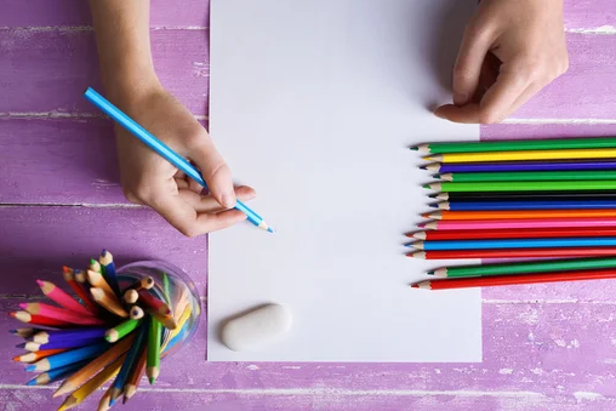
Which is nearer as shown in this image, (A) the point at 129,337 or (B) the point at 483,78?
(A) the point at 129,337

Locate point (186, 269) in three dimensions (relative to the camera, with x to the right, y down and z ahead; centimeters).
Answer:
(-13, 7, 65)

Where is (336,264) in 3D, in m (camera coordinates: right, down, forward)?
(0.03, 0.06, 0.64)

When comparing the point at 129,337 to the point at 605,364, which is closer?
the point at 129,337

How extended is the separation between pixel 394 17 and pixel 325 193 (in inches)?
8.0

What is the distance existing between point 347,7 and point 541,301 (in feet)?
1.26

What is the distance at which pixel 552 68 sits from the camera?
599 mm

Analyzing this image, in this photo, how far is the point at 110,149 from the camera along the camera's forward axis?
65 cm

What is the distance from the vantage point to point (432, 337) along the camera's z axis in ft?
2.12

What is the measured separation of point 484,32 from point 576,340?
349mm

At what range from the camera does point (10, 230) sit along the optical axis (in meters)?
0.66

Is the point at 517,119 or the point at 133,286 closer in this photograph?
the point at 133,286

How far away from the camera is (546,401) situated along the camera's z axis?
0.65 meters

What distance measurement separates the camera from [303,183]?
25.2 inches

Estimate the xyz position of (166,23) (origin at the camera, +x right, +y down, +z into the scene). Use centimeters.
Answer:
(-16, -20, 65)

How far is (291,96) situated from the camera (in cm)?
64

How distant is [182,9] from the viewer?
0.65 metres

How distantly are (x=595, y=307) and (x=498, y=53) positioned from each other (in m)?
0.30

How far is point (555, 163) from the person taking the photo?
0.63 meters

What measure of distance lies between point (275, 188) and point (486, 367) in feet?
1.00

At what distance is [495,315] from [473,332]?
0.10ft
